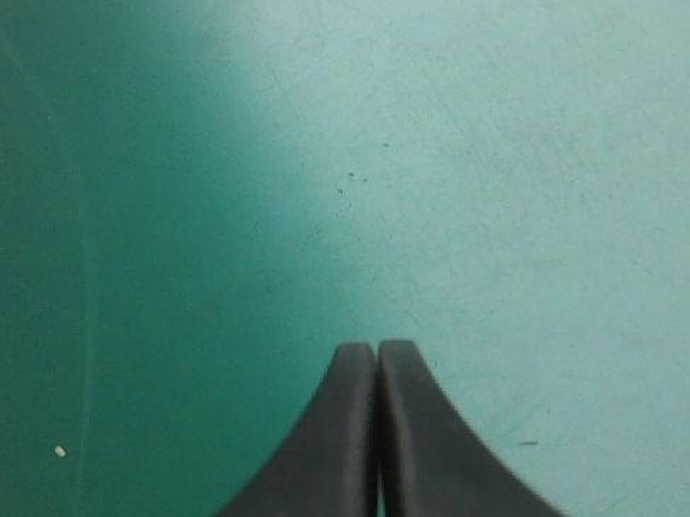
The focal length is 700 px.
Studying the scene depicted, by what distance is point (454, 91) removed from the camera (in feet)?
1.42

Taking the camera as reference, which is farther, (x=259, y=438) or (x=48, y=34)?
(x=48, y=34)

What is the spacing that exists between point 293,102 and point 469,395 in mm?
221

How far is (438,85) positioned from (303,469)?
38.5cm

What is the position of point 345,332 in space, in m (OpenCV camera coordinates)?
(0.000, 0.039, 0.371)

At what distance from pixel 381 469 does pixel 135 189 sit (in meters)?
0.37

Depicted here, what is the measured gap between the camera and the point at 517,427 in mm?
332

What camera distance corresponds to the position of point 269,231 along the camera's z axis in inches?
16.12

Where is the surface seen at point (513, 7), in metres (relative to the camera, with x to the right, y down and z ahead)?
(0.112, -0.167, 0.455)

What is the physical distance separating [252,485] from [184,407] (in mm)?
303

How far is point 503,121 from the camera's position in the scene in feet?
1.36

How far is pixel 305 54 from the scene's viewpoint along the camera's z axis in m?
0.47

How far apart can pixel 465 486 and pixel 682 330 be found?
302 millimetres

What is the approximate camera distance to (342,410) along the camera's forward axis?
0.09m

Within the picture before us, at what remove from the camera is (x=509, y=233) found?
0.38 m

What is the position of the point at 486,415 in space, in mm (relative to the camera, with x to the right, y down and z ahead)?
(67, 74, 337)

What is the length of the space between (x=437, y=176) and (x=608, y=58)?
13.3 cm

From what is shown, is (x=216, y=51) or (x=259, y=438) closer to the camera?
(x=259, y=438)

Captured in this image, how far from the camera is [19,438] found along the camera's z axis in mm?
379

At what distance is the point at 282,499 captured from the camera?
75 millimetres
